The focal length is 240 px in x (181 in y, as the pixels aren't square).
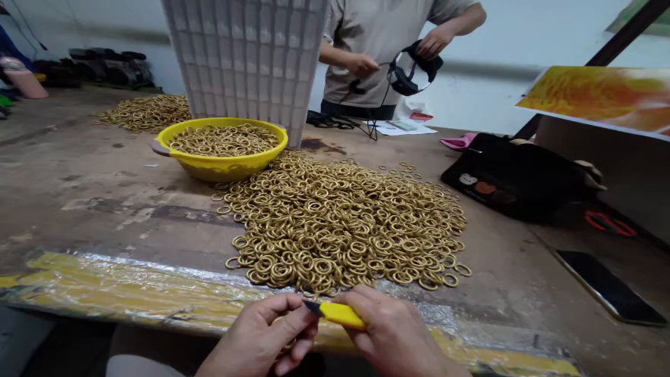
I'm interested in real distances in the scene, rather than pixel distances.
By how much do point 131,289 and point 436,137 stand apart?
121.2 centimetres

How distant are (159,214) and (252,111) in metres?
0.47

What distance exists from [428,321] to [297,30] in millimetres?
798

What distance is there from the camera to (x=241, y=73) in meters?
0.60

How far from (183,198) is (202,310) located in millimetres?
321

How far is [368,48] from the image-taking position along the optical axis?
0.98 m

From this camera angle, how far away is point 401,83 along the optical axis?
817mm

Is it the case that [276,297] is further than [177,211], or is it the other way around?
[177,211]

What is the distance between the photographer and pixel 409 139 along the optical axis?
1048 mm

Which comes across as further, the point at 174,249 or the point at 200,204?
the point at 200,204

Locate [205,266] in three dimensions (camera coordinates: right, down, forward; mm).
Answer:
(-220, 176, 376)

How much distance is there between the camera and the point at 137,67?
5.900 feet

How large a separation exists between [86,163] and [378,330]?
834 millimetres

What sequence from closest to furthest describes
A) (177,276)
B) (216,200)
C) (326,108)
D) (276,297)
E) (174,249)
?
(276,297)
(177,276)
(174,249)
(216,200)
(326,108)

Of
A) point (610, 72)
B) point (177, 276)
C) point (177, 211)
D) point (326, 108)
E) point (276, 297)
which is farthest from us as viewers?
point (326, 108)

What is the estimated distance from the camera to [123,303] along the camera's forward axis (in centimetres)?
30.3

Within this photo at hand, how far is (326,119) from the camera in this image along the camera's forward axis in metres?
1.04

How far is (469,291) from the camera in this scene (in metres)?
0.44

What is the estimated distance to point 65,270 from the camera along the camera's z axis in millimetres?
326

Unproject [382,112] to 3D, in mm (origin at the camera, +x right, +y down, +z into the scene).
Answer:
(235, -529, 1263)

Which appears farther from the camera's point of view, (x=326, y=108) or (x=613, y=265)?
(x=326, y=108)

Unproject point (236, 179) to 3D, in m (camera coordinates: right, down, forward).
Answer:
(-0.248, -0.030, 0.559)

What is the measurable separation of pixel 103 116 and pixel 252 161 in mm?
805
